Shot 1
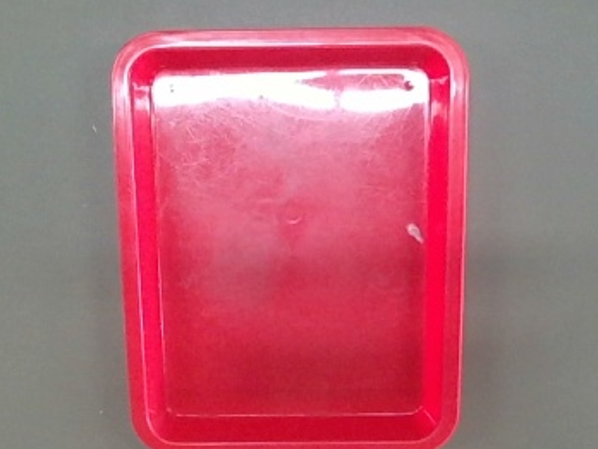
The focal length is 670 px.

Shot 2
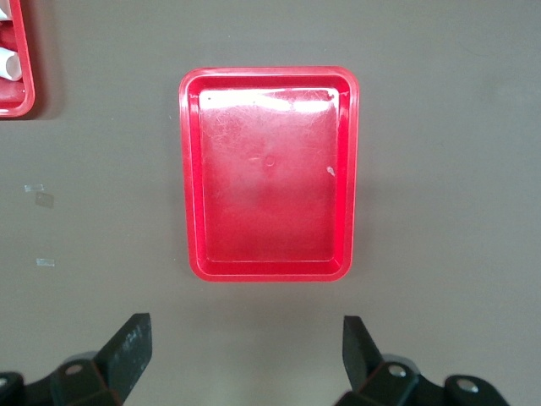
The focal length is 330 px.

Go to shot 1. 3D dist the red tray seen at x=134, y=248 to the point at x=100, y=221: 2.0 in
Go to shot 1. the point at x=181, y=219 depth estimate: 21.2 in
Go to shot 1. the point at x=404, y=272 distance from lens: 21.3 in
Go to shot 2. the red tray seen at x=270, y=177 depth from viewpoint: 20.9 in
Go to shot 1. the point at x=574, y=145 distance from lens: 20.8 in
